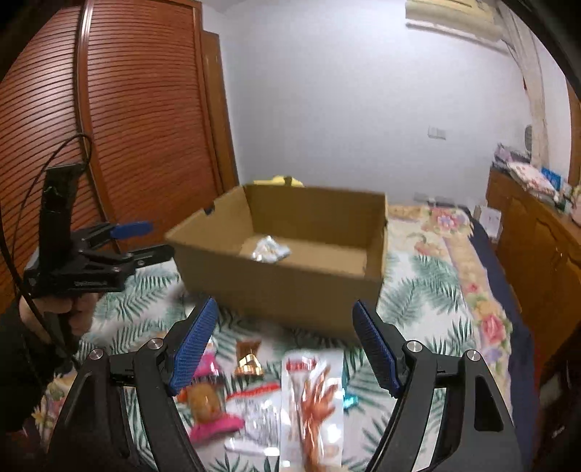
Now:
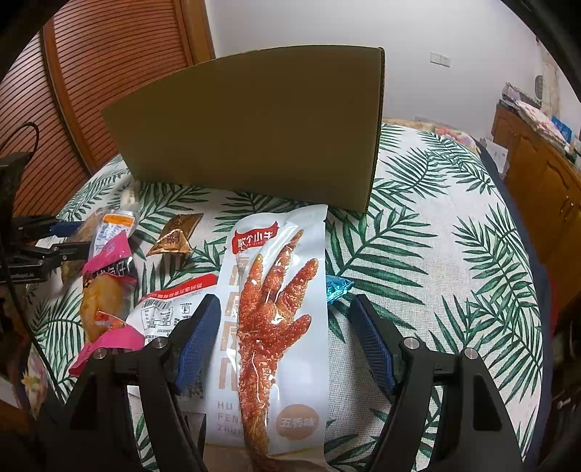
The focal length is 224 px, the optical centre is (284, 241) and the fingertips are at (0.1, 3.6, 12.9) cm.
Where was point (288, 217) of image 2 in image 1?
[320, 355]
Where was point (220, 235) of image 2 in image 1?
[277, 358]
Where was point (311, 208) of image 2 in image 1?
[334, 351]
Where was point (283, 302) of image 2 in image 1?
[322, 400]
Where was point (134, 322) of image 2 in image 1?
[231, 411]
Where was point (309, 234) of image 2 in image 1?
[333, 366]
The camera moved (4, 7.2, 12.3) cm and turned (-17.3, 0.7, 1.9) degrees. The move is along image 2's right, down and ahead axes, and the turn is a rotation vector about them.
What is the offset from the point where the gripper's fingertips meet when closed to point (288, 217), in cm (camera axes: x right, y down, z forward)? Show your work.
Match in image 1: (320, 355)
Lens distortion: too large to triangulate
Depth ≈ 14.3 cm
Right of the camera = (x − centre x) × depth ÷ focal length = (288 − 284) × 14.3 ÷ 224 = 0.3 cm
Down from the camera = (y − centre y) × depth ÷ focal length = (217 − 241) × 14.3 ÷ 224 = -1.5 cm
From the fingertips = (right, down, depth) − fingertips = (0.3, -1.5, 14.3) − (0.1, 3.6, 12.9) = (0.2, -5.1, 1.4) cm
Between the fingers? no
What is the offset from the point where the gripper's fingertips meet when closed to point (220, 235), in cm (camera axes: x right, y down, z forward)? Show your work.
Match in image 1: (277, 358)
Lens distortion: significant, but it mostly cancels in the depth
With the camera's turn undone = (277, 358) rotated by (17.3, -0.7, -1.9) degrees = (278, 282)
Shift in x = 278 − 220 = 58 px
Pixels from centre = 278 − 284 = -6 px
Depth = (focal length × move right − pixels from centre × move ahead) ÷ shift = (224 × 4 − (-6) × 12.3) ÷ 58 = (896 − (-73.8)) ÷ 58 = 969.8 ÷ 58 = 16.7 cm
Right of the camera = (x − centre x) × depth ÷ focal length = (220 − 284) × 16.7 ÷ 224 = -4.8 cm
Down from the camera = (y − centre y) × depth ÷ focal length = (235 − 241) × 16.7 ÷ 224 = -0.4 cm
From the fingertips = (right, down, depth) − fingertips = (-4.8, -0.4, 16.7) − (0.1, 3.6, 12.9) = (-4.9, -4.0, 3.8) cm
Between the fingers? no
